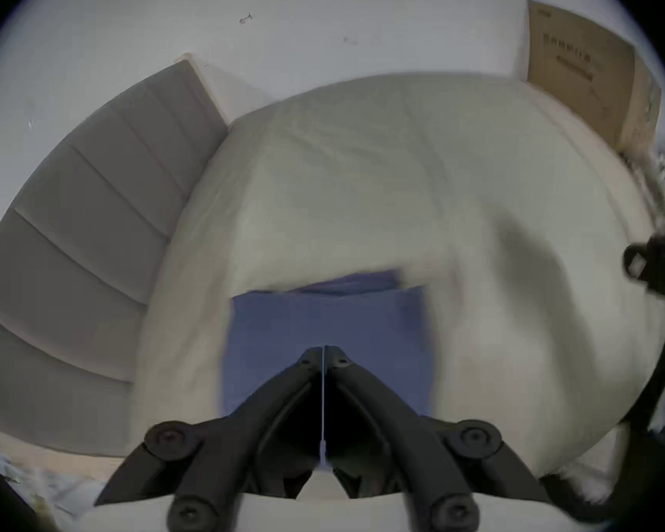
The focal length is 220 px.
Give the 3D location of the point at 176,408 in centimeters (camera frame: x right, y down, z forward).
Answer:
(-22.3, 21.3, 22.4)

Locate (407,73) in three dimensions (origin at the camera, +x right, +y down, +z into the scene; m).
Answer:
(0.322, -0.786, 0.645)

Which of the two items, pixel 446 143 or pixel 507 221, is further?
pixel 446 143

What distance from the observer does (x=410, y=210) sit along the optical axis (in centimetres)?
30.7

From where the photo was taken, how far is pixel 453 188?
0.311 meters

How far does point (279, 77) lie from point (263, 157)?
0.508 metres

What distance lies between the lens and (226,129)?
71.2cm

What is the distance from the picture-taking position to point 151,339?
0.295 meters

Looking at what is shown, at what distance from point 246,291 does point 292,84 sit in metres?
0.854

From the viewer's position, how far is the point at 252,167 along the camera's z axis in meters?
0.467

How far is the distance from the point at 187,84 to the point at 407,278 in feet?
2.997

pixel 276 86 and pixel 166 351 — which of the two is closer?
pixel 166 351

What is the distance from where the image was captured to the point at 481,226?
0.882 ft

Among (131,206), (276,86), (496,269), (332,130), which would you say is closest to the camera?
(496,269)

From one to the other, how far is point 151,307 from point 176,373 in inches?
6.50

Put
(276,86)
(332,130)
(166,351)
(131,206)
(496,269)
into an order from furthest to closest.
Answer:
(276,86), (332,130), (131,206), (166,351), (496,269)

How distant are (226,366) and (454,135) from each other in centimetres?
59.8

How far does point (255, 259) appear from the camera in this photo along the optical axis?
12.71 inches

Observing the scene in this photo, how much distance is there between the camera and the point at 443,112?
43.7 centimetres

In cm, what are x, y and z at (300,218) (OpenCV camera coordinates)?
(-5.1, -7.6, 34.4)

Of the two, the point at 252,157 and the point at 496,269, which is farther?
the point at 252,157

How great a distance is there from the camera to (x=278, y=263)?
31.1 centimetres

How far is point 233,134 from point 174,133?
9.33 inches
